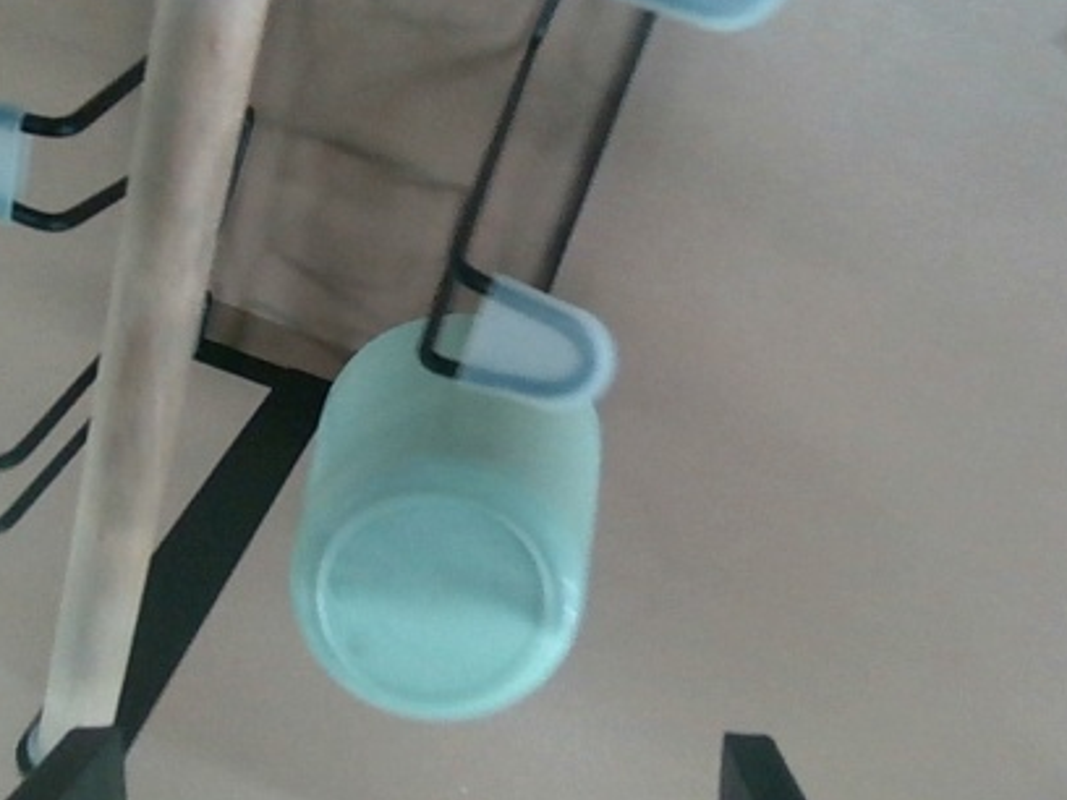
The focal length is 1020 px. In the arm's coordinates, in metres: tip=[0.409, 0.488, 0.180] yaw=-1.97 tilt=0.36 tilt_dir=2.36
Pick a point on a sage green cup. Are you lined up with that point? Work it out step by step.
Sage green cup: pixel (443, 552)
Where the gripper would land: (462, 637)
Gap right in the picture ≈ -0.004 m
Gap up in the picture ≈ 0.016 m
Picture right, in the arm's axes = (cos(yaw), sin(yaw)) = (cos(-1.97), sin(-1.97)) = (-0.389, -0.921)
Picture up, in the arm's axes = (-sin(yaw), cos(yaw)) = (0.921, -0.389)
Move = gap right × picture right + gap up × picture up = -0.004 × (-0.389, -0.921) + 0.016 × (0.921, -0.389) = (0.016, -0.003) m
Target = tip + move = (0.409, 0.488) + (0.016, -0.003) = (0.425, 0.485) m
Distance to move = √(0.016² + (-0.003)²) = 0.016 m
Lined up (within 0.02 m)? 0.016 < 0.02, so yes
